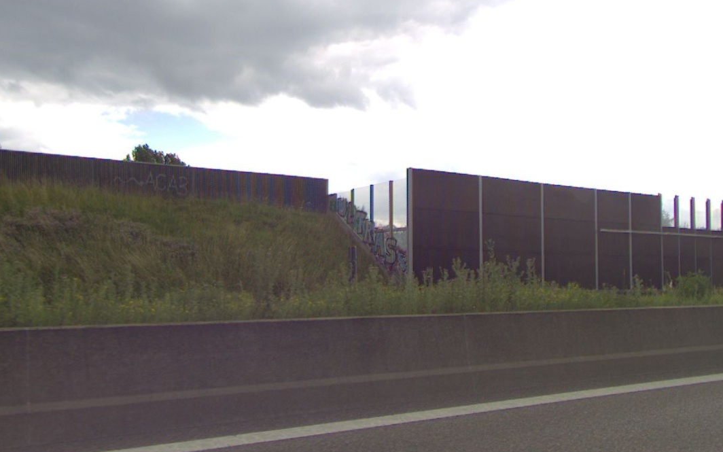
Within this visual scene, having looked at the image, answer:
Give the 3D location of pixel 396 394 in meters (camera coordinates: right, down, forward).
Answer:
(0.38, 1.80, 7.40)

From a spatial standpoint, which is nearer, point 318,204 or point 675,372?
point 675,372

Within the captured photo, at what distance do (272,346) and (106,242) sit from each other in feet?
87.4

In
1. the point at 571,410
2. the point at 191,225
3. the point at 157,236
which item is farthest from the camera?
the point at 191,225

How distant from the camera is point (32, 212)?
30.3 meters

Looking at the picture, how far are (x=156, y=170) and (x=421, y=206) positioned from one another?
15.5 metres

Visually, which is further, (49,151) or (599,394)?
(49,151)

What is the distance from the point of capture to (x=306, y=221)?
4057 cm

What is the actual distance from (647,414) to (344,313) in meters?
3.18

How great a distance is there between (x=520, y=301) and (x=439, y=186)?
27.1 m

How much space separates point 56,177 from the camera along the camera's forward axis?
111 ft

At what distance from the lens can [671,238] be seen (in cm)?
4873

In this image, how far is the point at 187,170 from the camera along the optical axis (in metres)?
39.5

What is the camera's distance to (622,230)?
45.5 m

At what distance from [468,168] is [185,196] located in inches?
630

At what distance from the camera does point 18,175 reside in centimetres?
3387

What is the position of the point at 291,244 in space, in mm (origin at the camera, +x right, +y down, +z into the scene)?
(-3998, 980, 37288)

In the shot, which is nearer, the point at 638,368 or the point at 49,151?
the point at 638,368

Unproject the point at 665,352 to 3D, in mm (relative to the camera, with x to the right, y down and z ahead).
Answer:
(4532, 1836, 10475)

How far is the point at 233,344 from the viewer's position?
6395 mm

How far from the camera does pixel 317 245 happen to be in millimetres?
38829

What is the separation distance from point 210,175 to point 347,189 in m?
8.70

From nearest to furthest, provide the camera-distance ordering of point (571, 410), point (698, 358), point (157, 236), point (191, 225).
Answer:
point (571, 410), point (698, 358), point (157, 236), point (191, 225)
